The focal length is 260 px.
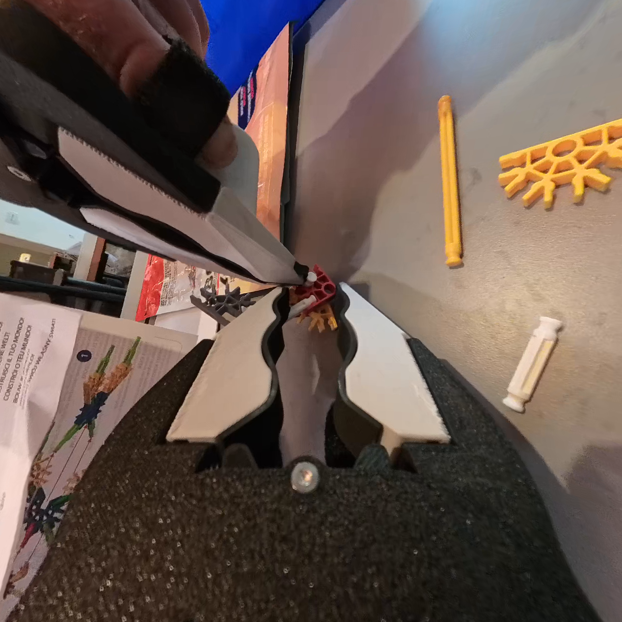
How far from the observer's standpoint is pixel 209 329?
0.817 ft

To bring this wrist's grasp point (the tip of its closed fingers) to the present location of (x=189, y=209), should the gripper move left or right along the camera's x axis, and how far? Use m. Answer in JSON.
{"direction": "left", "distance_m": 0.041}

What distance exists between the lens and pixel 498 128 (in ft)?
0.374

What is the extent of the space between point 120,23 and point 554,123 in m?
0.149

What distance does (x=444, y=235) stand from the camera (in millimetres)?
121

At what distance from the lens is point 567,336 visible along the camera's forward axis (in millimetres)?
87

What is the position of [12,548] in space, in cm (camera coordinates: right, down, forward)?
(-9.0, 7.2, 7.9)

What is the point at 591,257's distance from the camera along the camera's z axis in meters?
0.087

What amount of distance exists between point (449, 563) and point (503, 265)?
0.331ft

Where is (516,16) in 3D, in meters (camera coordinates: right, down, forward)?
(0.093, -0.133, 0.117)

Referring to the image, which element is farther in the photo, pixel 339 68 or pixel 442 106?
pixel 339 68

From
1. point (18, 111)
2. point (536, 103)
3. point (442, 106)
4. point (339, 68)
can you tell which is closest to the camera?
point (18, 111)

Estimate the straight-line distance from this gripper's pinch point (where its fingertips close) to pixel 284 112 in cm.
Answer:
15.7

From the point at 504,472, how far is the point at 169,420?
78 mm

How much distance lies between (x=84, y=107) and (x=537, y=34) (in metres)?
0.171

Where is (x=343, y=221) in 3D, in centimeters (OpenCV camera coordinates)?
(2.0, -5.6, 16.4)

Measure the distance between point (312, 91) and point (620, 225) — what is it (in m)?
0.222

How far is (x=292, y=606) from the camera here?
3.7 cm

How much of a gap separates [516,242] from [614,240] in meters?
0.025

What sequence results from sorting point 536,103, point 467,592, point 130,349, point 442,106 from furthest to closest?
point 130,349 > point 442,106 > point 536,103 > point 467,592

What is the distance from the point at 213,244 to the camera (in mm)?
105

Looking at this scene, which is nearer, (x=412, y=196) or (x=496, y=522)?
(x=496, y=522)

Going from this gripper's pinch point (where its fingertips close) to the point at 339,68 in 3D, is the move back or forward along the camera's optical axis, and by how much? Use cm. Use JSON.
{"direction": "forward", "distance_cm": 4.4}

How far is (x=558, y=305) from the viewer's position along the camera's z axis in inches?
3.55

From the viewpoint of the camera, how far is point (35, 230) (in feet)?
15.604

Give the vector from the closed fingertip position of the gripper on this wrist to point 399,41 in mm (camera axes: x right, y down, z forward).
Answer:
(55, -150, 9)

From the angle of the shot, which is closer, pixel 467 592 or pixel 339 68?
pixel 467 592
